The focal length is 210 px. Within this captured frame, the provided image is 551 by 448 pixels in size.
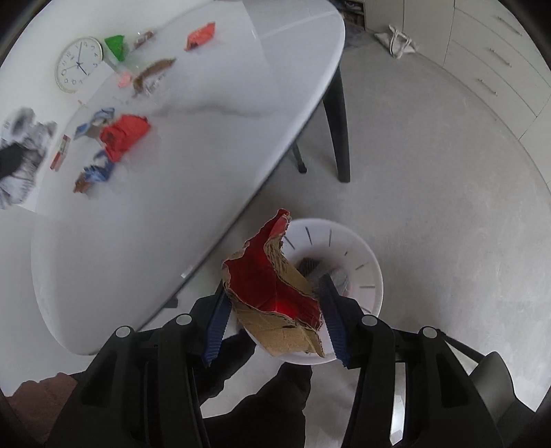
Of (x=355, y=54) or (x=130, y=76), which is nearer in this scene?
(x=130, y=76)

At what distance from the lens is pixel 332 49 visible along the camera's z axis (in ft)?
0.570

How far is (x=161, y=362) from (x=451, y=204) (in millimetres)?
1112

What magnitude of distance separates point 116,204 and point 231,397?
1.053m

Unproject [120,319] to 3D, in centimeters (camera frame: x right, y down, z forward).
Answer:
(-15.8, 9.4, 15.9)

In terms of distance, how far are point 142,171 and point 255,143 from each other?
0.446ft

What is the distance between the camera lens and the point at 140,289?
159 millimetres

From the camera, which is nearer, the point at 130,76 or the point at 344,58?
the point at 130,76

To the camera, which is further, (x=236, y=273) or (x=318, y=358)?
(x=318, y=358)

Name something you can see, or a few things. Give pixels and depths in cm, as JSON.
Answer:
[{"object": "table", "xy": [193, 165], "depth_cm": 17.4}, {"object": "white bin", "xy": [368, 275], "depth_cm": 35.6}]

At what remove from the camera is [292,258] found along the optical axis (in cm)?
50.4

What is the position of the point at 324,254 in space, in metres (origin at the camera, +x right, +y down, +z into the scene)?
(0.117, 0.066, 0.494)

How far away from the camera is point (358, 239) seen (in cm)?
32.9

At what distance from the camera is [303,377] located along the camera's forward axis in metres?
0.571

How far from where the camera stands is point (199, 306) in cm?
8.4

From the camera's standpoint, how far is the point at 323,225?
374 millimetres

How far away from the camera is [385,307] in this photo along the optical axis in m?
0.730

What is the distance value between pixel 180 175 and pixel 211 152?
0.035m
